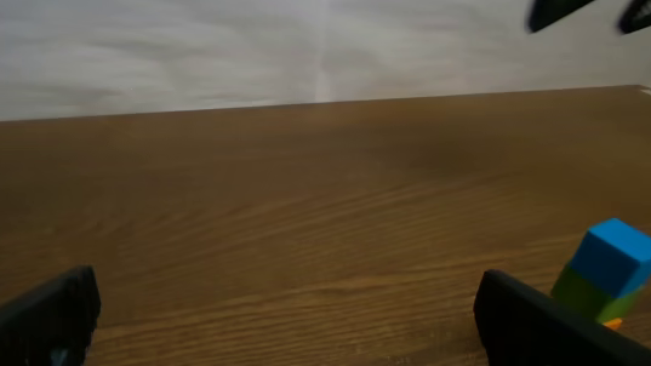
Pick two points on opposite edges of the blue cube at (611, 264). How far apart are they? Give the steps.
Real span ≈ 3.7 cm
Opposite edges: (598, 286), (634, 229)
Span in pixels = √((634 − 598)² + (286 − 229)²) = 67 px
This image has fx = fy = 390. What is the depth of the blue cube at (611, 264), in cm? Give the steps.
Distance from the camera = focal length × real span / span in pixels = 390 × 3.7 / 67 = 21.5 cm
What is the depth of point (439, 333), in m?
0.296
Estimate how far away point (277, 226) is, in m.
0.396
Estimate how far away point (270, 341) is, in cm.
28.3
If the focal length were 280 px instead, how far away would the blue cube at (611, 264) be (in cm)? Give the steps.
Distance from the camera = focal length × real span / span in pixels = 280 × 3.7 / 67 = 15.5 cm
